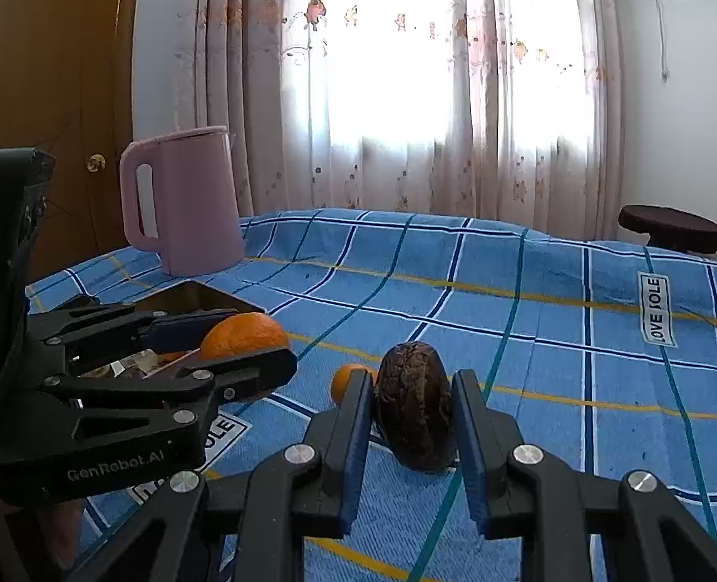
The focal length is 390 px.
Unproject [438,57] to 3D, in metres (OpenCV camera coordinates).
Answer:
(0.278, -0.893, 1.249)

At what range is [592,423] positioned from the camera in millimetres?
205

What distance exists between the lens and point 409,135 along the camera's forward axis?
1326 millimetres

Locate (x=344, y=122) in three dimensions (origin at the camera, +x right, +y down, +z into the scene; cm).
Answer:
(-5.7, -55.8, 119.9)

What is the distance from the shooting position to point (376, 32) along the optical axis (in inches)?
43.78

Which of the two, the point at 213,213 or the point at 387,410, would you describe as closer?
the point at 387,410

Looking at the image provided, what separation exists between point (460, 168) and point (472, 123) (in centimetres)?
18.9

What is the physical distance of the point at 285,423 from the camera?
0.245 m

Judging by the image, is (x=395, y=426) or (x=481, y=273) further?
(x=481, y=273)

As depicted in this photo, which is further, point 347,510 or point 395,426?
point 395,426

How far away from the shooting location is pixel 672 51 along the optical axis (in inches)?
54.17

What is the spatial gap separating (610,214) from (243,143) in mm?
2092

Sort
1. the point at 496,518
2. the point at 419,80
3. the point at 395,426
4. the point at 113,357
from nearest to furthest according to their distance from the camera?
the point at 496,518
the point at 395,426
the point at 113,357
the point at 419,80

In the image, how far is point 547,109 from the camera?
1.586m

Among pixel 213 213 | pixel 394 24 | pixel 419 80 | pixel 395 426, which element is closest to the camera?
pixel 395 426

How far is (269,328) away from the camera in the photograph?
178 millimetres

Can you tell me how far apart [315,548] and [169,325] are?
0.426 ft

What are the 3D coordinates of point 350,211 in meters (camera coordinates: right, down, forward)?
(-0.013, -0.118, 0.564)

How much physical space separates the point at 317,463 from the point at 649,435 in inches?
8.89

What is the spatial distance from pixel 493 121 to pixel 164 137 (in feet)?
4.456

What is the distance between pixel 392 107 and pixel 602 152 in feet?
4.586

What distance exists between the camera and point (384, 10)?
3.574 ft

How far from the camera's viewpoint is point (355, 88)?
1.170 m
